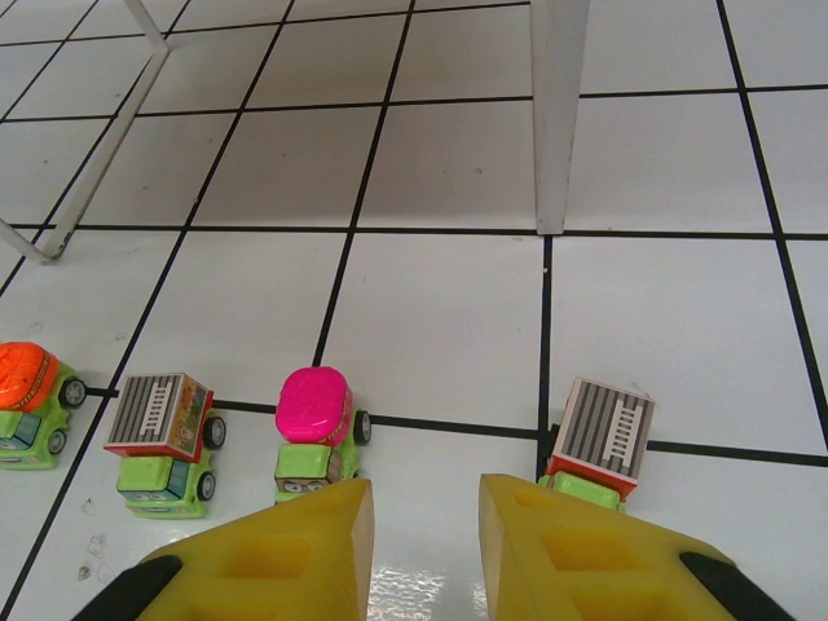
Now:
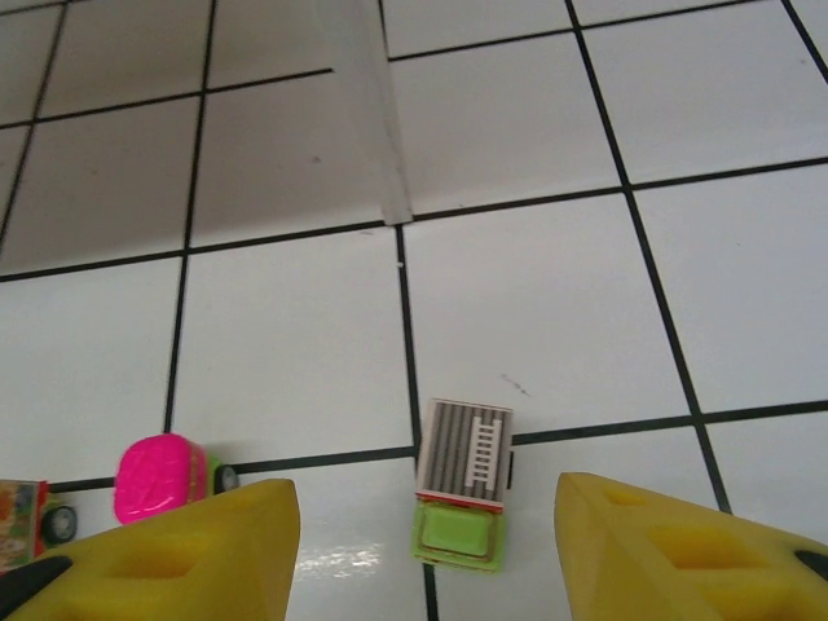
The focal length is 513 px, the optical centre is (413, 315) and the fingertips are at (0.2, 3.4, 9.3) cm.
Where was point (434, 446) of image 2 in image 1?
[576, 418]
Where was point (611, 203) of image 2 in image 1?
[760, 247]
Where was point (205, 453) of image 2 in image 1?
[352, 394]
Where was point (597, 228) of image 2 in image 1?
[743, 267]
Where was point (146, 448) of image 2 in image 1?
[310, 374]
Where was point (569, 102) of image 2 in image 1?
[728, 153]
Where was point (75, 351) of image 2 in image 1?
[245, 296]
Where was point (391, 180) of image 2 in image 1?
[558, 190]
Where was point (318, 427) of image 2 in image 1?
[451, 398]
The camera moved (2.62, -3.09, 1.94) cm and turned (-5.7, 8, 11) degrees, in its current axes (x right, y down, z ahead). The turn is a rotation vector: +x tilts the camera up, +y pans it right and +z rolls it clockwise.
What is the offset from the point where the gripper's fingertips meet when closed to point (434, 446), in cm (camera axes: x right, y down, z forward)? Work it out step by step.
In image 1: (576, 418)
Lens distortion: small
With the camera's turn undone = (576, 418) rotated by (5.7, -8, -11) degrees = (510, 339)
Shift in y = 339 - 446 = -107 px
Pixels from centre = 339 - 315 = 24 px
Depth = (focal length × move down - pixels from centre × move ahead) / shift = (513 × (-3.09) - 24 × 1.94) / (-107) = (-1585.17 - 46.56) / (-107) = -1631.73 / (-107) = 15.2 cm
Right of the camera = (x - centre x) × depth / focal length = (434 - 413) × 15.2 / 513 = 0.6 cm
Down from the camera = (y - centre y) × depth / focal length = (446 - 315) × 15.2 / 513 = 3.9 cm
From the fingertips = (right, down, depth) - fingertips = (0.6, 3.9, 15.2) - (0.2, 3.4, 9.3) = (0.4, 0.5, 5.9) cm
Between the fingers? no
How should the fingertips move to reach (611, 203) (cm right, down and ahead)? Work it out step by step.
In image 1: (760, 247)
Lens distortion: small
With the camera's turn undone = (760, 247) rotated by (5.7, -8, -11) degrees = (649, 146)
Shift in y = 146 - 203 = -57 px
Pixels from centre = 146 - 315 = -169 px
Depth = (focal length × move down - pixels from centre × move ahead) / shift = (513 × (-3.09) - (-169) × 1.94) / (-57) = (-1585.17 - (-327.86)) / (-57) = -1257.31 / (-57) = 22.1 cm
Right of the camera = (x - centre x) × depth / focal length = (611 - 413) × 22.1 / 513 = 8.5 cm
Down from the camera = (y - centre y) × depth / focal length = (203 - 315) × 22.1 / 513 = -4.8 cm
From the fingertips = (right, down, depth) - fingertips = (8.5, -4.8, 22.1) - (0.2, 3.4, 9.3) = (8.3, -8.2, 12.8) cm
Between the fingers? no
